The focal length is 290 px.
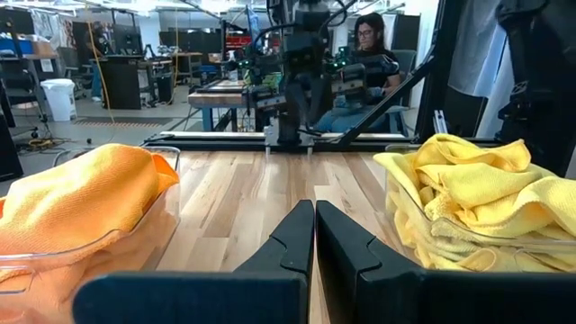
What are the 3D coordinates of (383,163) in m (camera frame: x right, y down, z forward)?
(0.128, -0.002, 0.399)

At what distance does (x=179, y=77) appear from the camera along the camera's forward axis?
451.2cm

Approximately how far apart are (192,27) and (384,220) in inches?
183.65

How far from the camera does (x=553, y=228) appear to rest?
0.264 m

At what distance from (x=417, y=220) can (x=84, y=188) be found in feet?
1.200

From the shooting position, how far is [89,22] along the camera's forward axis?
3922mm

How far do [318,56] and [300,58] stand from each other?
0.092 feet

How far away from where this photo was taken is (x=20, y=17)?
3203 millimetres

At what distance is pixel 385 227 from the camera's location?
439mm

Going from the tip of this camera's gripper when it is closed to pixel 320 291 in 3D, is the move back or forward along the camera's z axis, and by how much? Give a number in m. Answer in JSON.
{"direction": "forward", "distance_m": 0.210}

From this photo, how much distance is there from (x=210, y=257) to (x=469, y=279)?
1.210ft

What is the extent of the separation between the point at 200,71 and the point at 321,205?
484.2cm

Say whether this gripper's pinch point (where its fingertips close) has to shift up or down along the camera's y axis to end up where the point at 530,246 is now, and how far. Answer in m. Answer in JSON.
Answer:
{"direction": "down", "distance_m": 0.052}

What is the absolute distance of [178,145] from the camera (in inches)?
30.37

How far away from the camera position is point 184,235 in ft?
1.355

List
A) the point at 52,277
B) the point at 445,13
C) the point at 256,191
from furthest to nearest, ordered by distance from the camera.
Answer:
1. the point at 445,13
2. the point at 256,191
3. the point at 52,277

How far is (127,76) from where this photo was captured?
4.226 m

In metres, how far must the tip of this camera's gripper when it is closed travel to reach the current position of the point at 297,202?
0.402

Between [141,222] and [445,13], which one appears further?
[445,13]

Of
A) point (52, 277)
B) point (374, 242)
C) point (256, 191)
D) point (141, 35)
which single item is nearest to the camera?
point (374, 242)

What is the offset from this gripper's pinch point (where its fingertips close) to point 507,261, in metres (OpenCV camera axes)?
(0.185, 0.068, 0.149)

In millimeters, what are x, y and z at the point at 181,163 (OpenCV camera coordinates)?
(-253, -4, 676)

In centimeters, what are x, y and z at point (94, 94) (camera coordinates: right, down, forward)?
(-291.5, -104.4, 430.7)

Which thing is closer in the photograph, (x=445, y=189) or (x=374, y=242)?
(x=374, y=242)

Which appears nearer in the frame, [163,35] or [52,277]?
[52,277]

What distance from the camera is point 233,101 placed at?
5.171 ft

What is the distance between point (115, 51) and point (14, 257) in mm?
4898
